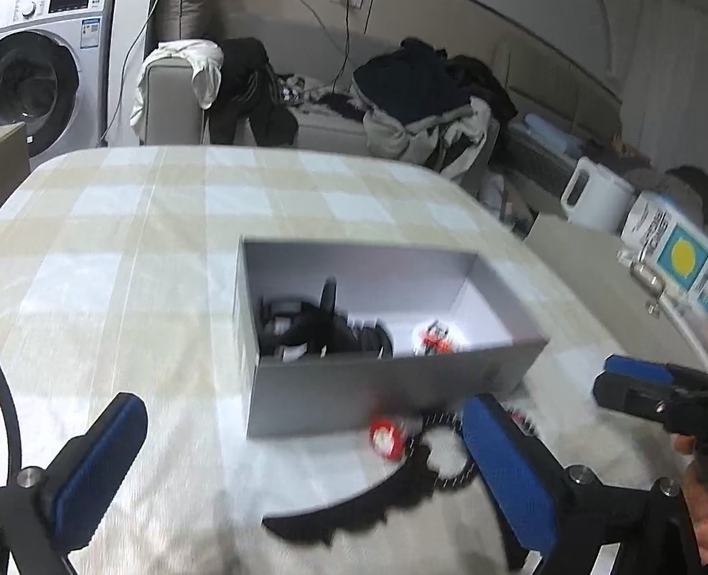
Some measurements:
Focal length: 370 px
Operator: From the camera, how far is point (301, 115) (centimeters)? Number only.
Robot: 119.2
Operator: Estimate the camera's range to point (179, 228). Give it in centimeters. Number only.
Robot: 32.0
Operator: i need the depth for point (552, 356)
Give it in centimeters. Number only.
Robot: 31.2
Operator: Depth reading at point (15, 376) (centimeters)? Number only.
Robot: 15.0
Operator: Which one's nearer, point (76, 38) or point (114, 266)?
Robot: point (114, 266)
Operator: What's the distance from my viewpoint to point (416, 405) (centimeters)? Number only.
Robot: 20.3
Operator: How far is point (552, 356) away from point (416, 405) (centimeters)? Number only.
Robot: 18.8
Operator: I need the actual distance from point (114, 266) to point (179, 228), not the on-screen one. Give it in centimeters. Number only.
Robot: 8.1
